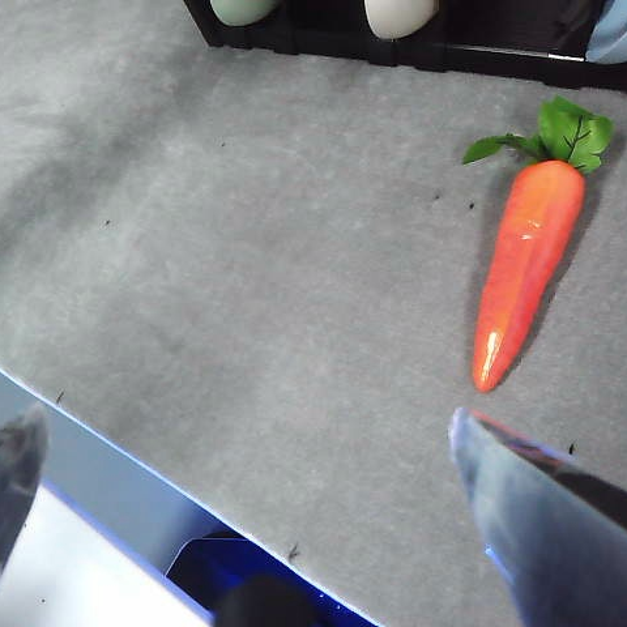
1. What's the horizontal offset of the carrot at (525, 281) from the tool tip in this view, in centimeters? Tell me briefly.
Roughly 15.2 cm right.
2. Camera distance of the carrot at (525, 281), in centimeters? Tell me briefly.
33.1 cm, roughly.
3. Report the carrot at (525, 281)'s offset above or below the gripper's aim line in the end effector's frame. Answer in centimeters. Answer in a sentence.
It's 3.2 cm down.
